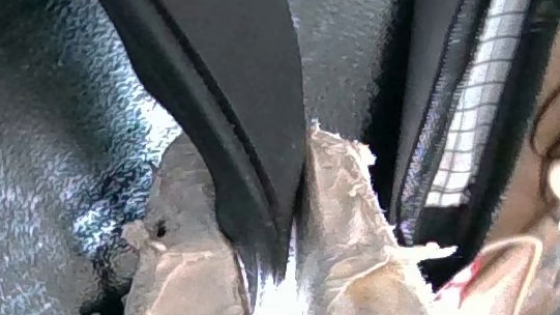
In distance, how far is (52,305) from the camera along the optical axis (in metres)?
0.339

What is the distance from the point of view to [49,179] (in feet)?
0.953

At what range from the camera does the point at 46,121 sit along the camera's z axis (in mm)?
274

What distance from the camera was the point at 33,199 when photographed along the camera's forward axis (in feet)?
0.945

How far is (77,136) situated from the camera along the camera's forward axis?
0.282 m

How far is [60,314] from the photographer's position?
0.349 metres

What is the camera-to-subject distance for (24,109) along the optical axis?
267 mm

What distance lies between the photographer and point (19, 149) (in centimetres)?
27.5

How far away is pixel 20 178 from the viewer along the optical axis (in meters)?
0.282
